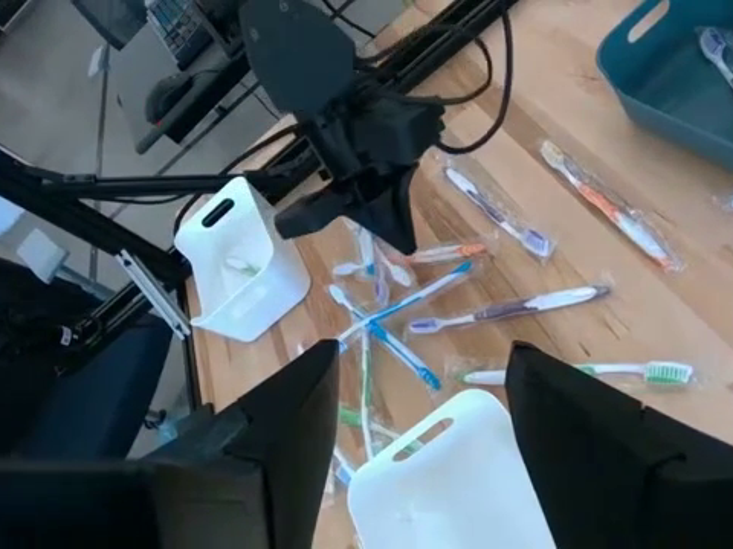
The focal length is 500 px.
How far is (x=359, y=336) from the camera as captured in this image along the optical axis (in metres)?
0.535

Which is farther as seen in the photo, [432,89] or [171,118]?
[171,118]

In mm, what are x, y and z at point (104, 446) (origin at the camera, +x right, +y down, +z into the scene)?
(-648, 426, 1229)

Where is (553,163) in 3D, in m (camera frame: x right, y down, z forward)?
(0.191, -0.113, 0.498)

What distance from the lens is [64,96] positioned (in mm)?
4025

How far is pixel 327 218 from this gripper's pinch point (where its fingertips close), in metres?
0.272

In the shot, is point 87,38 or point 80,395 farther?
point 87,38

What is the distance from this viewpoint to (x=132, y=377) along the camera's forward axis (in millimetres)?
1291

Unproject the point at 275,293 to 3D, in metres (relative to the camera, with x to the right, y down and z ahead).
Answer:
(-0.107, 0.023, 0.591)

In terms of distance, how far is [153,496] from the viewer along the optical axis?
35 mm

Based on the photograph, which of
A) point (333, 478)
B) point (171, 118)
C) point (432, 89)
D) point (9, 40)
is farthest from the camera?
point (9, 40)

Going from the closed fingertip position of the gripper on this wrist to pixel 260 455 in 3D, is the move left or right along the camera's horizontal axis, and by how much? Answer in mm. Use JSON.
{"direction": "left", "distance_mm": 26}

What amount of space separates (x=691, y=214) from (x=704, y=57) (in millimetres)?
168

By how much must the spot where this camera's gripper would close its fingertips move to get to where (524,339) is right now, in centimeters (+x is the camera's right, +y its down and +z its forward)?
(12.8, 3.8, 32.7)

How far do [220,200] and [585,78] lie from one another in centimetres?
48.6

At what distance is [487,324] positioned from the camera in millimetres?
462

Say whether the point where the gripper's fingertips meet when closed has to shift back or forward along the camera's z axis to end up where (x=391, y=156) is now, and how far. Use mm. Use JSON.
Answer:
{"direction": "forward", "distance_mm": 267}

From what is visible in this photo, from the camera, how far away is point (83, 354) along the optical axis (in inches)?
32.63

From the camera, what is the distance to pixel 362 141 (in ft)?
1.260

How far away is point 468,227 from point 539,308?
12.9 centimetres

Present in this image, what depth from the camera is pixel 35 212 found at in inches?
24.61

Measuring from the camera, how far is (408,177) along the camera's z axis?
0.428 meters

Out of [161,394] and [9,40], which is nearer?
[161,394]

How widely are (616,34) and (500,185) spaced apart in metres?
0.171

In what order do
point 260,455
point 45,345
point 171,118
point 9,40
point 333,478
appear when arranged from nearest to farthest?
point 260,455 < point 333,478 < point 45,345 < point 171,118 < point 9,40

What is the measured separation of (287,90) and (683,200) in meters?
0.339

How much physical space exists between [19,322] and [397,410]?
621 millimetres
